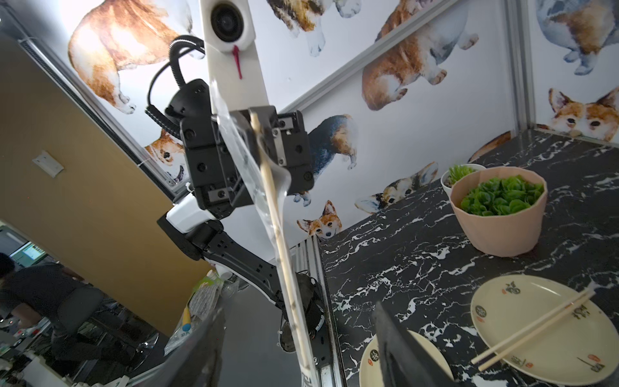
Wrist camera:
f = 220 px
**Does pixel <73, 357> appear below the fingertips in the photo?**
Yes.

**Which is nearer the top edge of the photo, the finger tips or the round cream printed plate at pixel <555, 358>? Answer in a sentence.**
The finger tips are nearer the top of the photo than the round cream printed plate at pixel <555, 358>.

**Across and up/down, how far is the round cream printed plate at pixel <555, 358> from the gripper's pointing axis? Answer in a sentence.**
Go 348 mm right and 229 mm down.

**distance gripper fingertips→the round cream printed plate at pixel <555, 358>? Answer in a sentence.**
The gap is 432 mm.

